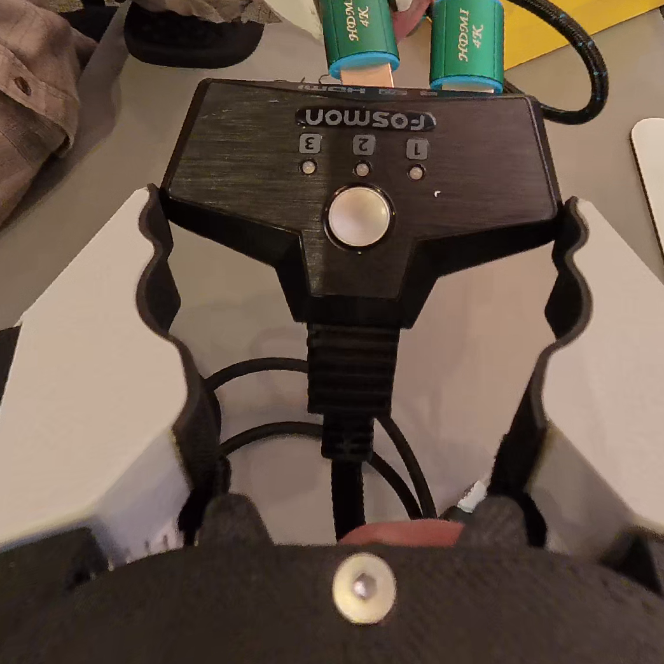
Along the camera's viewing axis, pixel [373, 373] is 123 mm out.
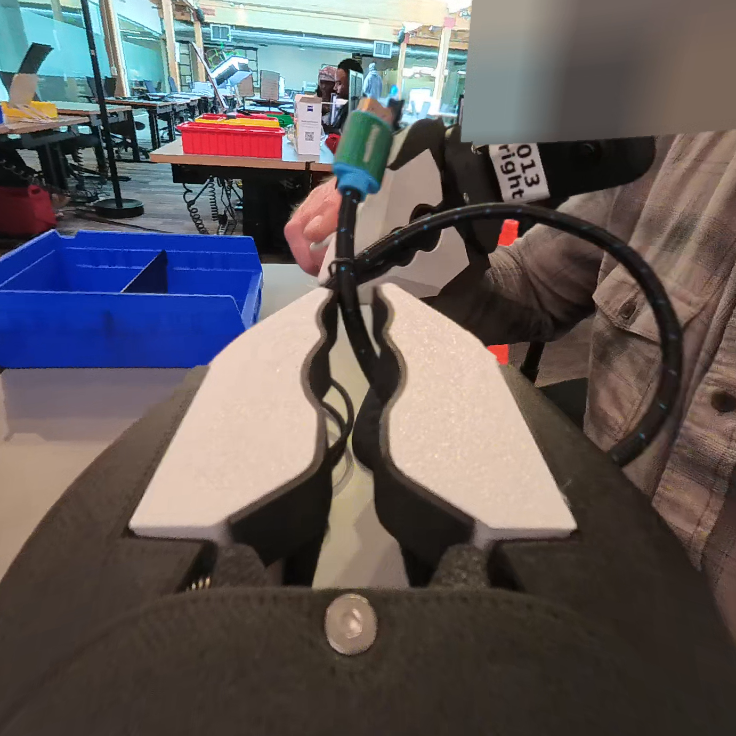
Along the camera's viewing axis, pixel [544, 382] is 1871 mm out.
